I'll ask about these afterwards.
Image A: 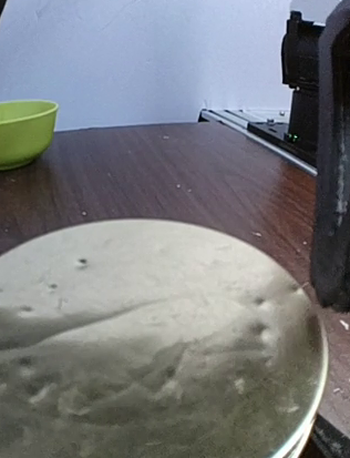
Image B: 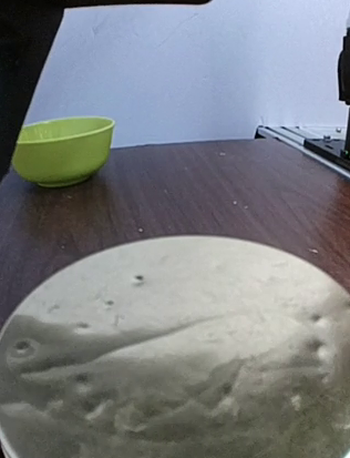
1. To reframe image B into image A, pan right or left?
Right.
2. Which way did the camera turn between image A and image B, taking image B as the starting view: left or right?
Right.
